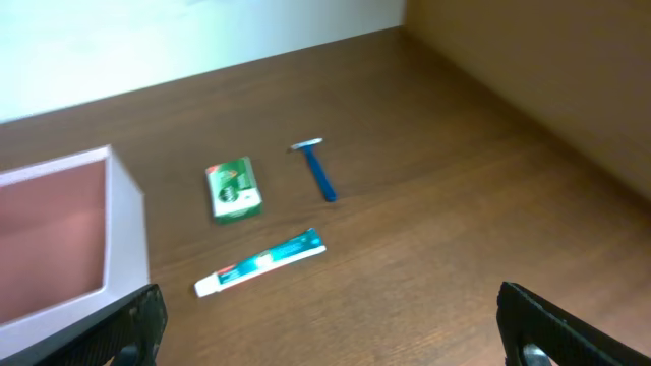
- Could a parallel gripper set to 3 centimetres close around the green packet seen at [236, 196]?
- no
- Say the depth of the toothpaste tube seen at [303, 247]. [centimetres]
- 38.6 centimetres
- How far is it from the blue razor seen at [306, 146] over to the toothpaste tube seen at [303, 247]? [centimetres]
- 17.6 centimetres
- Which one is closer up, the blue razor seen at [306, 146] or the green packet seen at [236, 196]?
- the green packet
